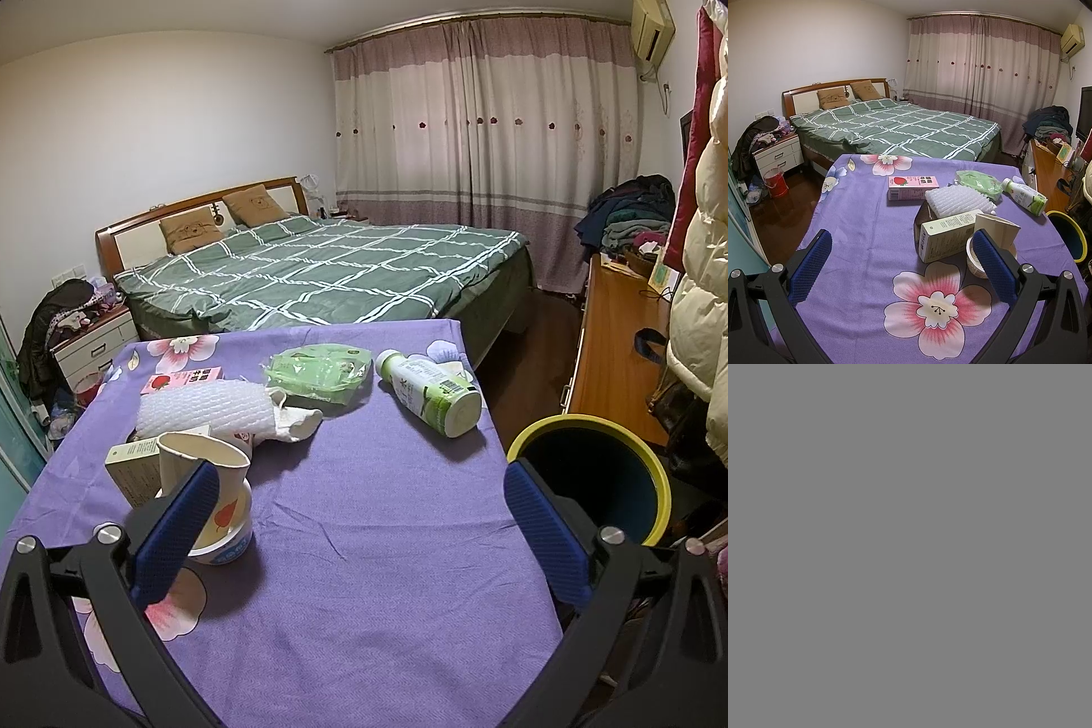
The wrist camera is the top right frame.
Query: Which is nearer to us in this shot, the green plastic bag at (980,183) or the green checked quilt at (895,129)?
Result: green plastic bag
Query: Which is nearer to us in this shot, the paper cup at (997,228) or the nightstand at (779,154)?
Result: paper cup
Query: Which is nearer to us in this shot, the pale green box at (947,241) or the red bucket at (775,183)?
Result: pale green box
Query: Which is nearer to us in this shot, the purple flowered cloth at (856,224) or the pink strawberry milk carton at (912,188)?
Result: purple flowered cloth
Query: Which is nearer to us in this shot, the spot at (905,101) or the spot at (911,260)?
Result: spot at (911,260)
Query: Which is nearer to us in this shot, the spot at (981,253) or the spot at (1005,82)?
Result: spot at (981,253)
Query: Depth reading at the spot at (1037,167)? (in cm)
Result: 107.1
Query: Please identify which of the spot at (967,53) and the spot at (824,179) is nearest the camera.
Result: spot at (824,179)
